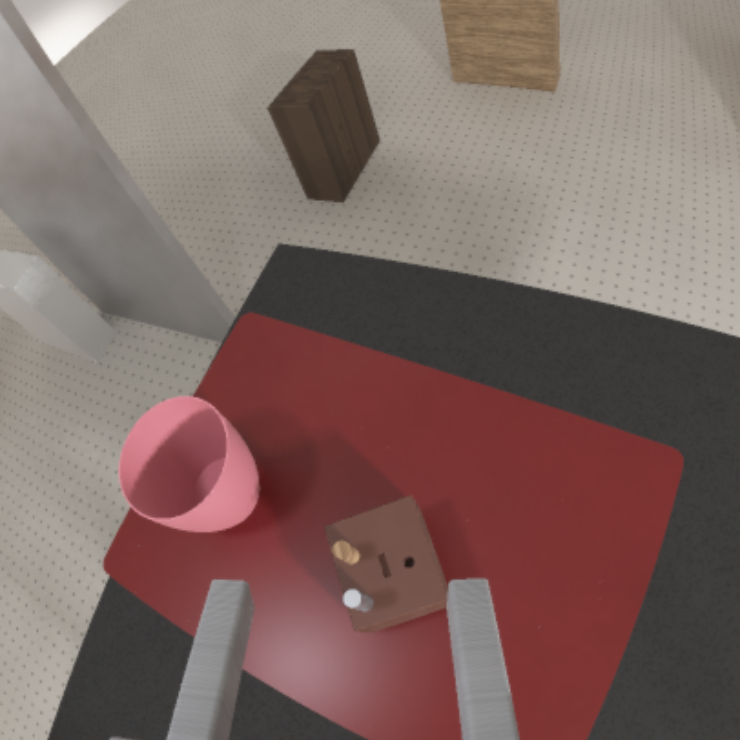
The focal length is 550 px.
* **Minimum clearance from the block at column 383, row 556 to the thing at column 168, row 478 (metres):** 0.060
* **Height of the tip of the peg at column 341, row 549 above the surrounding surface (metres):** 0.022
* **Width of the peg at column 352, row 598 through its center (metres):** 0.010
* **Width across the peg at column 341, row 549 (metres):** 0.010
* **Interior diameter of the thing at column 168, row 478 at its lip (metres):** 0.084
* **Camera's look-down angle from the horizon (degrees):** 58
